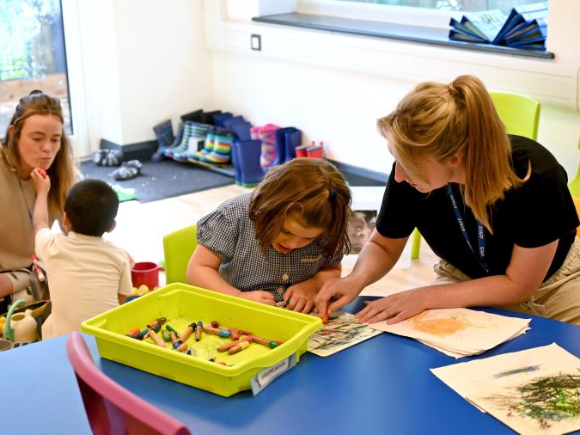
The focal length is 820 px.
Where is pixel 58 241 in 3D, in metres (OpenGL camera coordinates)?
(-0.72, -0.07, -2.56)

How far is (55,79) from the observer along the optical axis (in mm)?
5260

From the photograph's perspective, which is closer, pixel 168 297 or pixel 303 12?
pixel 168 297

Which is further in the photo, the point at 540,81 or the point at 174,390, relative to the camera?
the point at 540,81

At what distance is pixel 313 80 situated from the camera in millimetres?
4850

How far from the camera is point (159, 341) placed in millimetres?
1627

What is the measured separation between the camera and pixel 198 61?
219 inches

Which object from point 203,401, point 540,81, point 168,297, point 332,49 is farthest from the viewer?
point 332,49

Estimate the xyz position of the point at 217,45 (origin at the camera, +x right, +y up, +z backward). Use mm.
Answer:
(-479, 1142, -5448)

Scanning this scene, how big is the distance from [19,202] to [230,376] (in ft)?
5.98

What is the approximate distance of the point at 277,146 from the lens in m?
4.98

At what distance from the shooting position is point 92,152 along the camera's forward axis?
5446mm

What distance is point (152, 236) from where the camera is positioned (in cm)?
411

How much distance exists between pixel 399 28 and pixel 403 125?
2862 mm

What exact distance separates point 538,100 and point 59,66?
10.0ft

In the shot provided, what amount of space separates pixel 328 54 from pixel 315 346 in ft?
10.4

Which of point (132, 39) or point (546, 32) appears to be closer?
point (546, 32)

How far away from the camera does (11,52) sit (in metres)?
5.02

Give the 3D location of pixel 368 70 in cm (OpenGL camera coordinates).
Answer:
(42, 79, -441)

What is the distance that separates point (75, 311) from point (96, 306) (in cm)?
7

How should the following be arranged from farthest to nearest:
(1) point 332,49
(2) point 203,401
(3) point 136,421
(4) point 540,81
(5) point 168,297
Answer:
(1) point 332,49 → (4) point 540,81 → (5) point 168,297 → (2) point 203,401 → (3) point 136,421

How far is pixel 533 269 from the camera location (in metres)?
1.87

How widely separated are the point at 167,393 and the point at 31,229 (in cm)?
176
